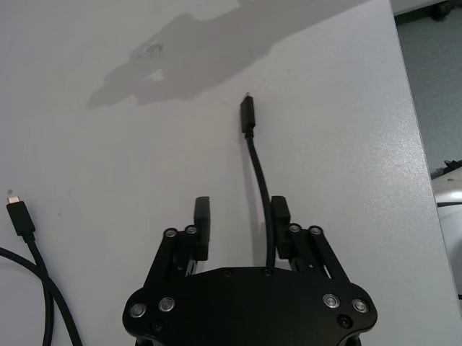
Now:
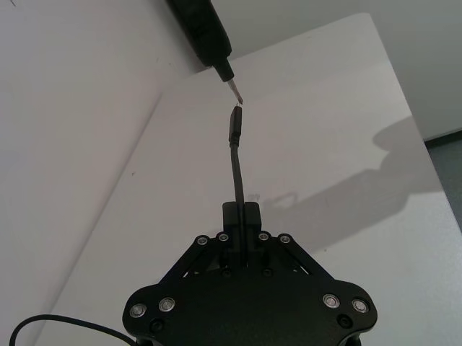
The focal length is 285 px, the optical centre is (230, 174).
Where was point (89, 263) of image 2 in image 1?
out of view
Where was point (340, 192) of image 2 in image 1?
[270, 40]
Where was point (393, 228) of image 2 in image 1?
[329, 83]
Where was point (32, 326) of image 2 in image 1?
out of view
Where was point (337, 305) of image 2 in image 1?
on the gripper
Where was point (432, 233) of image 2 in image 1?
[373, 90]
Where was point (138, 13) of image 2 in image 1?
out of view
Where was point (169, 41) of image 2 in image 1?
out of view
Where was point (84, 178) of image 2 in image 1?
out of view
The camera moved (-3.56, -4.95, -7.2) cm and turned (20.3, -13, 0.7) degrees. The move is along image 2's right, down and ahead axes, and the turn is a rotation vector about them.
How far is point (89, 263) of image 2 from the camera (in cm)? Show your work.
Same point in image 1: out of view, so can't triangulate
Estimated depth ≈ 39.4 cm
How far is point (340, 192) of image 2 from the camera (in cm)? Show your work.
Same point in image 1: (270, 40)
Lens distortion: small
Without the rotation = (270, 40) rotated by (-20.3, 13, -0.7) degrees = (332, 145)
Disparity in y = 145 − 192 = -47 px
Pixels from centre = 145 − 174 = -29 px
Depth = (focal length × move down − pixels from centre × move ahead) ÷ disparity = (285 × (-4.95) − (-29) × (-7.2)) ÷ (-47) = (-1410.75 − 208.8) ÷ (-47) = -1619.55 ÷ (-47) = 34.5 cm
